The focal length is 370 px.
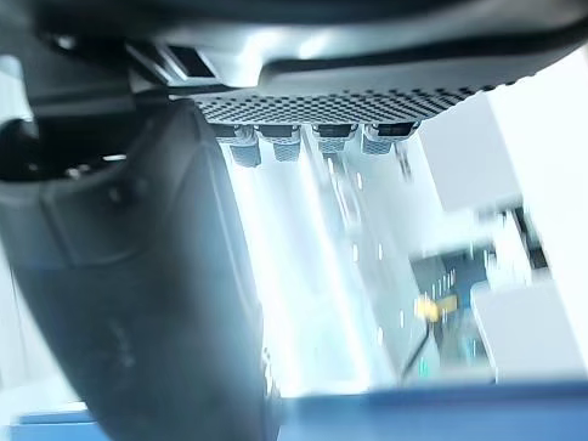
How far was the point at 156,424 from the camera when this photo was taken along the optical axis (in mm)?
63

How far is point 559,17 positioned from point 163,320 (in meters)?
0.069

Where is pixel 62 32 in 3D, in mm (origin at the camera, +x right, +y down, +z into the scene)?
(-29, -24, 49)

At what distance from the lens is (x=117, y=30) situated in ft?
0.158

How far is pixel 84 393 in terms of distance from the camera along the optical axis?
5.9 centimetres

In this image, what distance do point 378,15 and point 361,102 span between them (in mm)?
29

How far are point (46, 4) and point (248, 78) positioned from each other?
2.6cm

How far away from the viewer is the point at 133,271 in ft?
0.166

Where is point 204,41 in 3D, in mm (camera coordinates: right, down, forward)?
(-12, -23, 50)

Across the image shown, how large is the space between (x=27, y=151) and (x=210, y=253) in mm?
28

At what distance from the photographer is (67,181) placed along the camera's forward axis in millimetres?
45

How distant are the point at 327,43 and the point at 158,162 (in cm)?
2.7

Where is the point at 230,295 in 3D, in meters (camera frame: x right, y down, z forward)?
(-0.011, 0.013, 0.062)

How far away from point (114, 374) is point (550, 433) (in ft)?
0.589

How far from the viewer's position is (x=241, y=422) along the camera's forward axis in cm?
7.0

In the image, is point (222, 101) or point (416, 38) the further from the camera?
point (222, 101)

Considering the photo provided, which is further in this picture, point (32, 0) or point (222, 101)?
point (222, 101)

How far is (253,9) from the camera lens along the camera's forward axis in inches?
1.76

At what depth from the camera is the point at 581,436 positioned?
143mm

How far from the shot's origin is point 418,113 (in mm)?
82
